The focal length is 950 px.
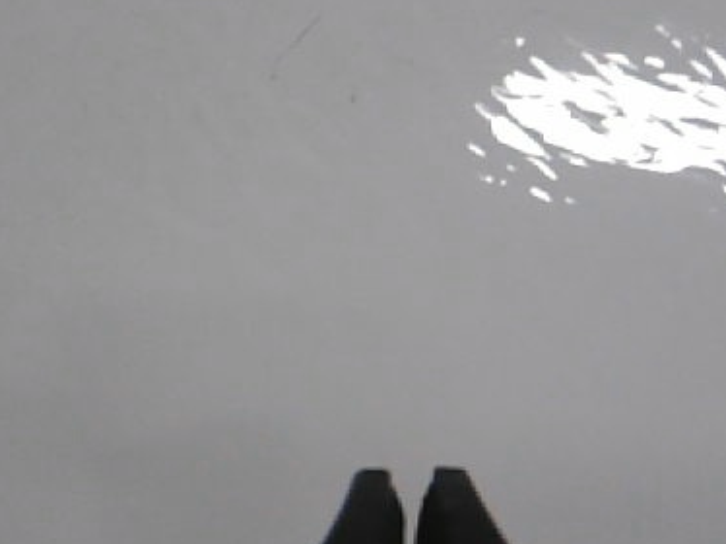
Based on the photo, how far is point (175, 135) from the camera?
22.6 cm

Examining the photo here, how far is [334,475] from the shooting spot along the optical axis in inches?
8.14

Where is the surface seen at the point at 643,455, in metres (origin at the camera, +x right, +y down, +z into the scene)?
(0.060, 0.040, 0.204)

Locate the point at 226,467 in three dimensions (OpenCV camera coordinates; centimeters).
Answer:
(-2.9, 4.2, 20.8)

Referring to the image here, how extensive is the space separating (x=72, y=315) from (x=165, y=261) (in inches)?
0.92

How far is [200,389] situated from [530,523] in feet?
0.252

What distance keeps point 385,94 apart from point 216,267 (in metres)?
0.057

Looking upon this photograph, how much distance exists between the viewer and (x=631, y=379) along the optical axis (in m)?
0.208

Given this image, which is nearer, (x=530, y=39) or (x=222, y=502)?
(x=222, y=502)

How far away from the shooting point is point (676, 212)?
0.217 m

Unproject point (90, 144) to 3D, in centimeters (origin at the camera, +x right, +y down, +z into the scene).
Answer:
(-6.3, -3.0, 22.6)

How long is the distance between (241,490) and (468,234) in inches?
2.96

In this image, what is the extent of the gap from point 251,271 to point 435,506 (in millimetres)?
123

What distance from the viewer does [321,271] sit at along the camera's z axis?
21.7 centimetres

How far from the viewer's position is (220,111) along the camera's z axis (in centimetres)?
22.7

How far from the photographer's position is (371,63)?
0.228 metres

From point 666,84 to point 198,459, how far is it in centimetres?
13.8

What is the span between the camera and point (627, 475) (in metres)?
0.203

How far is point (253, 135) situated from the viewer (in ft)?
0.739
